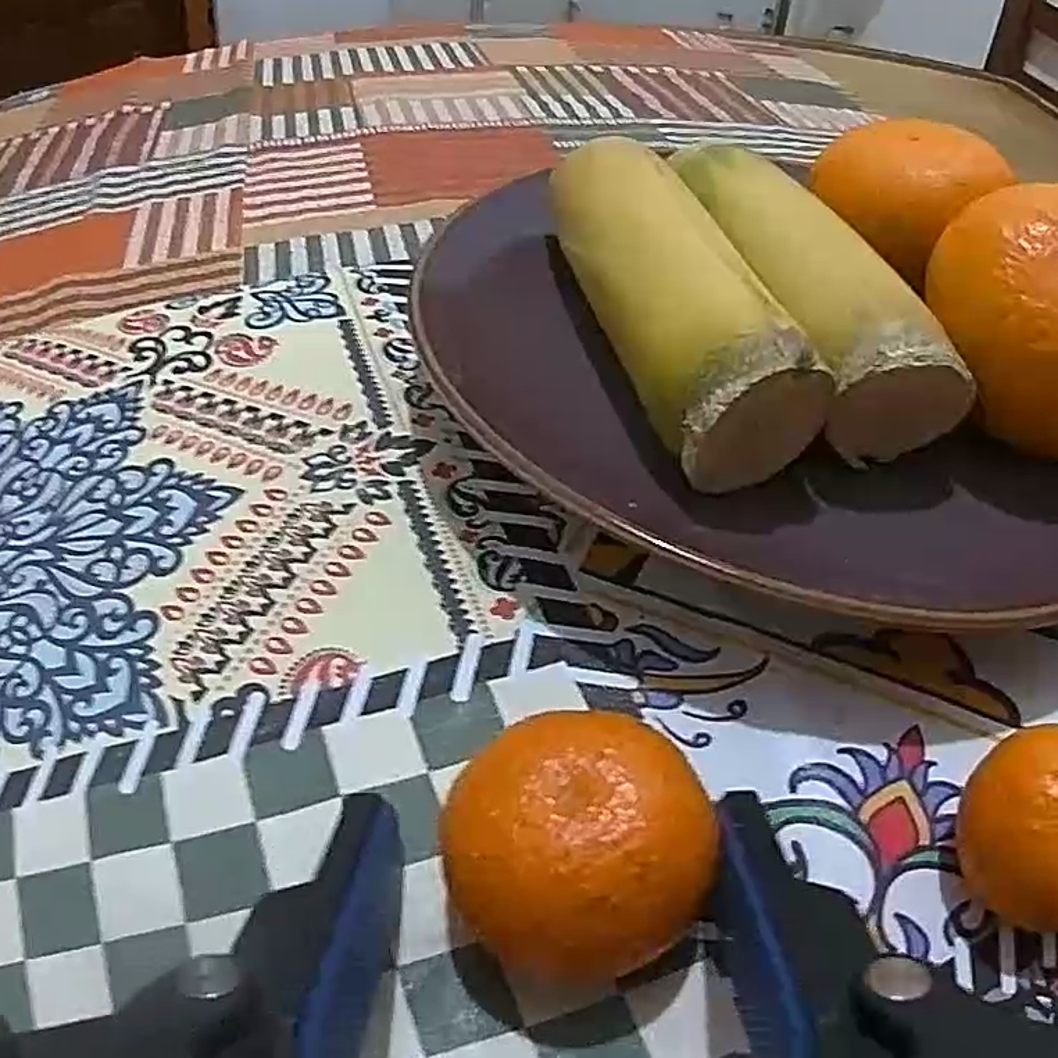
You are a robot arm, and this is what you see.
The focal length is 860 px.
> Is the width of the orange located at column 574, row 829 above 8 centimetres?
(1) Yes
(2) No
(2)
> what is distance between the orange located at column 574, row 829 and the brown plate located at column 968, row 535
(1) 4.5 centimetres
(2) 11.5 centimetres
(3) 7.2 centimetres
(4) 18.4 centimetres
(2)
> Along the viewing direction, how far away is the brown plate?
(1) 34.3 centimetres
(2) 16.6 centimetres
(2)
